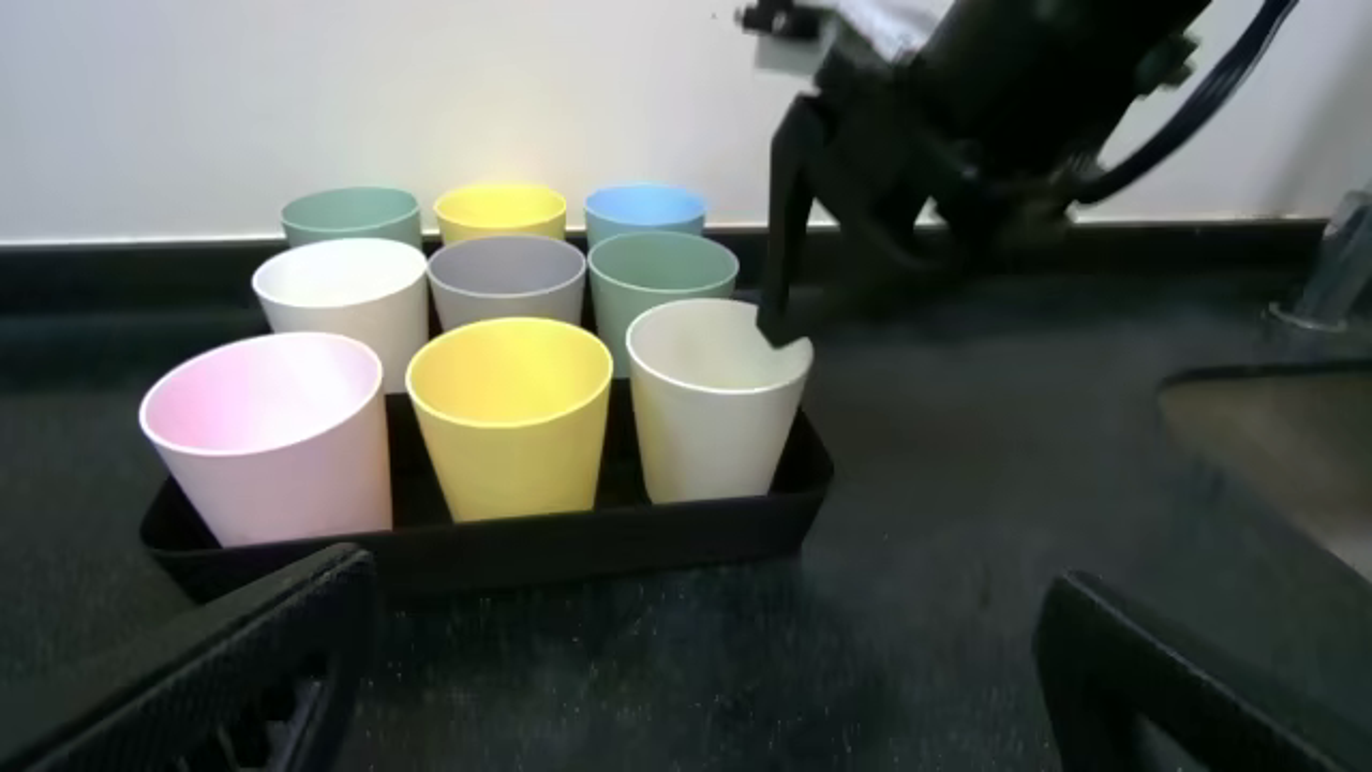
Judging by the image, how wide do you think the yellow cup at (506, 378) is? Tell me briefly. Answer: That'd be about 6.3 centimetres.
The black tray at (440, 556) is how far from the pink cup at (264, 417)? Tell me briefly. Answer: Somewhere around 9.3 centimetres.
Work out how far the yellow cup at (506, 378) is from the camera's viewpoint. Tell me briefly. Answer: Around 28.9 centimetres.
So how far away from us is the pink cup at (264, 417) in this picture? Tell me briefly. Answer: Around 27.2 centimetres.
